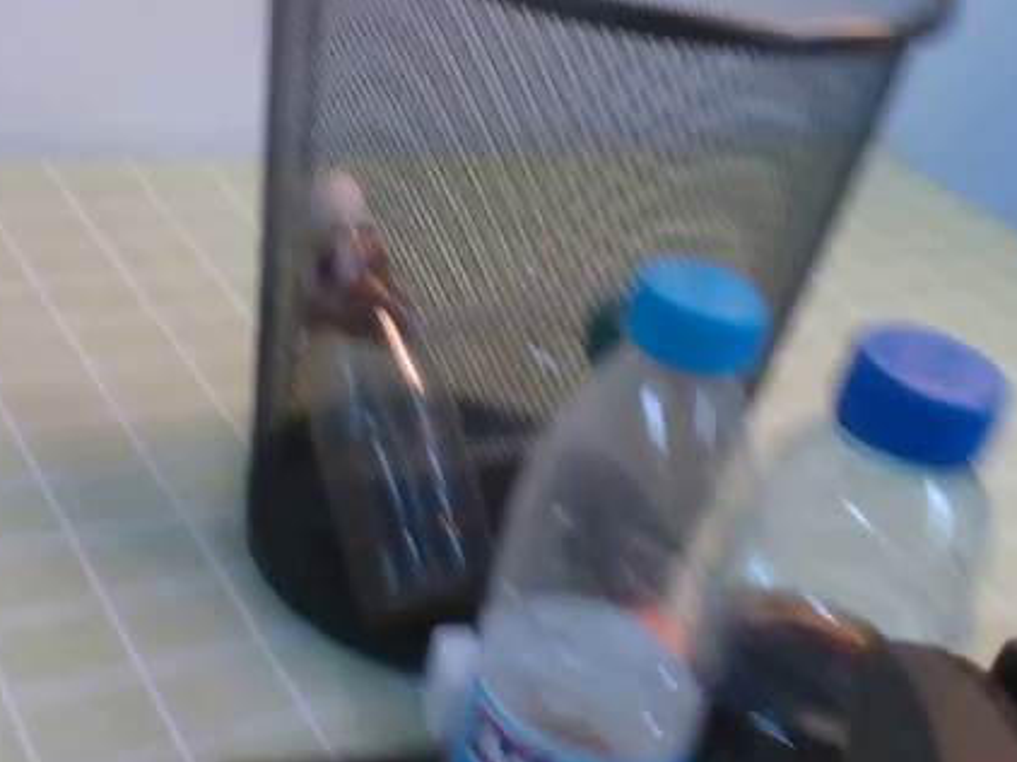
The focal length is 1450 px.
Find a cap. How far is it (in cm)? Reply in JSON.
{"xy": [921, 396], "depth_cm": 34.8}
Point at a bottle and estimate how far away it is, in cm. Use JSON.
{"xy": [567, 753], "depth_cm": 37.8}
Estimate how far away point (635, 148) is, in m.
0.441
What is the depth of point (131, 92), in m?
0.860
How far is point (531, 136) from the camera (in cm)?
43.9
